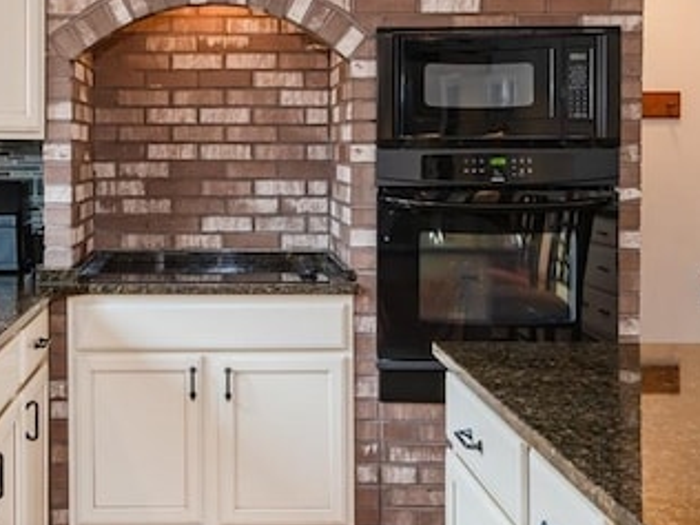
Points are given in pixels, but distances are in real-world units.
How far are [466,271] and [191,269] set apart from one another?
37.5 inches

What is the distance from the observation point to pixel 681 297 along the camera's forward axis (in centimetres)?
491

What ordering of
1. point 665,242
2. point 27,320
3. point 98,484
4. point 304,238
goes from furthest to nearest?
1. point 665,242
2. point 304,238
3. point 98,484
4. point 27,320

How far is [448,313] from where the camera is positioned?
3.25 meters

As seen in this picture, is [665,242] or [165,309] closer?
[165,309]

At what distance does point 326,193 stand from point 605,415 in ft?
7.20

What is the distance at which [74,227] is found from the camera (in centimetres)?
320

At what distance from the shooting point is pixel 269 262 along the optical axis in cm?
360

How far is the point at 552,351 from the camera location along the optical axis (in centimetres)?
216

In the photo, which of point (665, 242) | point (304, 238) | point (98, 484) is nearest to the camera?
point (98, 484)

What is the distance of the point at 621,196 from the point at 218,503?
1.61m

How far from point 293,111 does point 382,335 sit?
945 mm

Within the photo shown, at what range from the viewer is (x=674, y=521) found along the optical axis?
1175mm

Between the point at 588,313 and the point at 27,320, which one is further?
the point at 588,313

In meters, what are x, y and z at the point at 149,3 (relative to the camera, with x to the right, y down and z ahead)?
(-0.64, -0.83, 3.10)

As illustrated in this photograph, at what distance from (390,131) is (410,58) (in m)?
0.24

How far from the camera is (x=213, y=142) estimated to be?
364 cm

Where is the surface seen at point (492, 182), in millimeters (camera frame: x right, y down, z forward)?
(442, -253, 3213)

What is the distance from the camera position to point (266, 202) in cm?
367

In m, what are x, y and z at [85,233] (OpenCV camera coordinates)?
(-0.92, -0.10, 3.41)

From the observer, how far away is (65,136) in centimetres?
311

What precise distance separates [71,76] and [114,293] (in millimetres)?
720

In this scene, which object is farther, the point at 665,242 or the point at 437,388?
the point at 665,242
